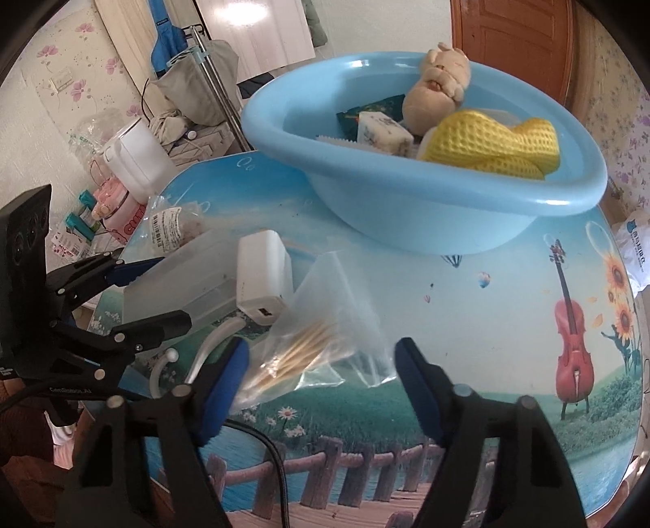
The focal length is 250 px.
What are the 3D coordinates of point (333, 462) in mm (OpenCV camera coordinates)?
(6, 100, 105)

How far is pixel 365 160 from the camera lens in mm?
71

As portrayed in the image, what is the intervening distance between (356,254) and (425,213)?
7.4 cm

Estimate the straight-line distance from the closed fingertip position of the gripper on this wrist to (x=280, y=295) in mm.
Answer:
34

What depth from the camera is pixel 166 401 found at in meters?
0.063

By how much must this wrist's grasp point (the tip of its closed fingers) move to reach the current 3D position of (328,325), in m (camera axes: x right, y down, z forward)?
(0.002, -0.008, 0.008)

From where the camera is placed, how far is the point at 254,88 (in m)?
0.731

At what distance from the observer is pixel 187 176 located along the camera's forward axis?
0.979ft

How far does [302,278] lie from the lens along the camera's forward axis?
6.60 inches

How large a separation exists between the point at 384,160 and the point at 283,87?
158 millimetres

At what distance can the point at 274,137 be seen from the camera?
9.2 cm

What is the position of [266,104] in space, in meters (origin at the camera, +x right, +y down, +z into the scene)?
(-0.038, -0.115, 0.138)

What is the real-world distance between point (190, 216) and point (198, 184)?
113 millimetres

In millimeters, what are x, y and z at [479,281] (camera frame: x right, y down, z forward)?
(104, 5, 141)

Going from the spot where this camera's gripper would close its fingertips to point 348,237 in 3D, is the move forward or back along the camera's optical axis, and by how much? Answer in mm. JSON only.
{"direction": "forward", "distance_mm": 49}

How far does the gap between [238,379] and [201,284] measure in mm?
86

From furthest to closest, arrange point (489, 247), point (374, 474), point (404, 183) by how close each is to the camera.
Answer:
1. point (489, 247)
2. point (374, 474)
3. point (404, 183)

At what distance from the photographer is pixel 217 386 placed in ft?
0.247

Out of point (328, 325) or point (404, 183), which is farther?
point (328, 325)

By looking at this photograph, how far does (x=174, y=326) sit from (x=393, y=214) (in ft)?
0.463

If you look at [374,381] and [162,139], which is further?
[162,139]

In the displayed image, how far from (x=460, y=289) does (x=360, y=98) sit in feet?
0.683

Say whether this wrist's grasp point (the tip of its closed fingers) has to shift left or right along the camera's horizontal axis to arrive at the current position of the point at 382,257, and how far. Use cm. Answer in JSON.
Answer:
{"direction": "right", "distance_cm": 4.0}

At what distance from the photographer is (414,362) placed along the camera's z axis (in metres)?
0.086

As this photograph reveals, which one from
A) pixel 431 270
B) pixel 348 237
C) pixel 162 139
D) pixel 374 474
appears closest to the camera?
pixel 374 474

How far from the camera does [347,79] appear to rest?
195 millimetres
